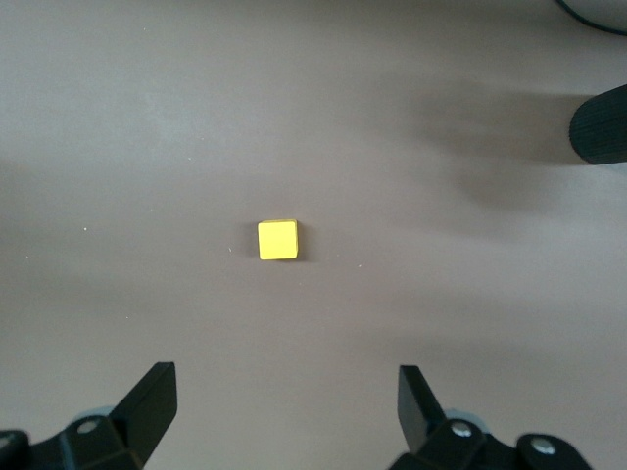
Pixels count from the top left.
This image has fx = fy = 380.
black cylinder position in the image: (599, 122)
